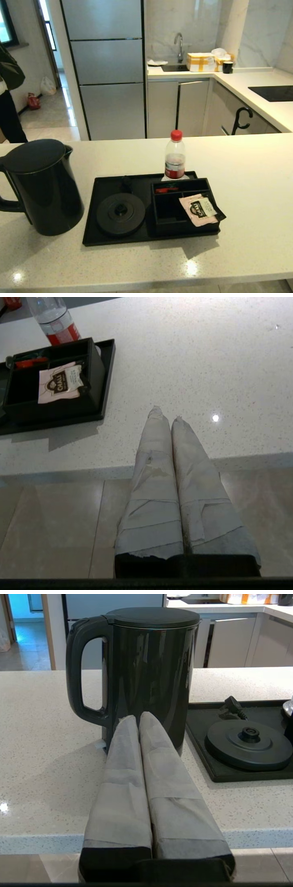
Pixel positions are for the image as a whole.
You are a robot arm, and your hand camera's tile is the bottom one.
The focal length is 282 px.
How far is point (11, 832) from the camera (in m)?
0.367
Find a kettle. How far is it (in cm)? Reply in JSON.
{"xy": [145, 672], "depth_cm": 36.9}
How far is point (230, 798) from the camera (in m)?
0.410
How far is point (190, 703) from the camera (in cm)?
63.0
